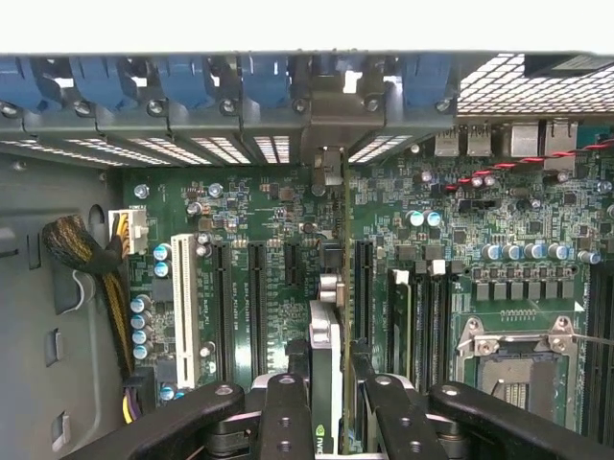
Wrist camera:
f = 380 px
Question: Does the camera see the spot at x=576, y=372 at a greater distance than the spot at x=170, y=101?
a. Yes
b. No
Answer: a. Yes

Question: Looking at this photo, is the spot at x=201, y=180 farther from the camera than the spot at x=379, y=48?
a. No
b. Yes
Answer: b. Yes

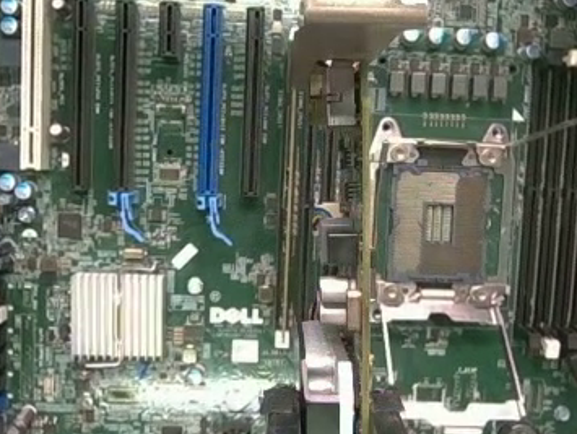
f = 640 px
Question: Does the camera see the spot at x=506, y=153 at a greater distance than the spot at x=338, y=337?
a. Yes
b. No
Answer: a. Yes

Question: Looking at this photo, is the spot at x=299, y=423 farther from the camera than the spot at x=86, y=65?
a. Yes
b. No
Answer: b. No

